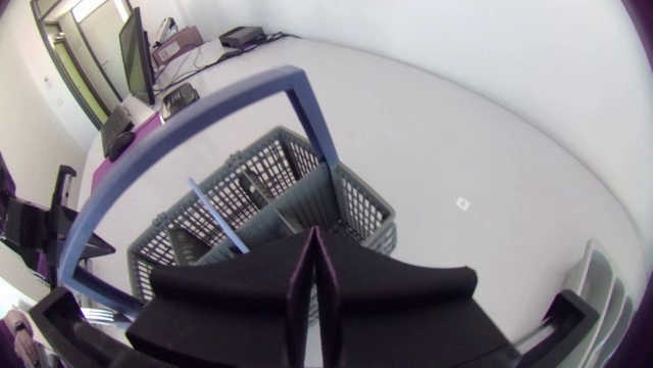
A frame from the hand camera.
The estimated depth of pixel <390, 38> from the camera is 480 millimeters.
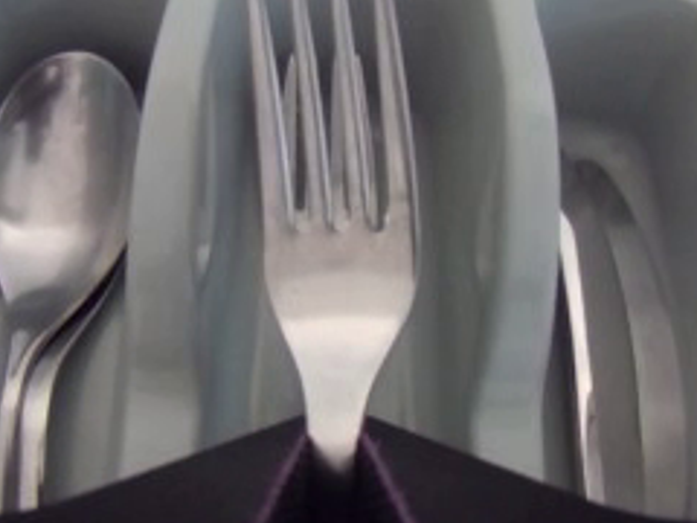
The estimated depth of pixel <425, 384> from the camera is 140 millimeters.
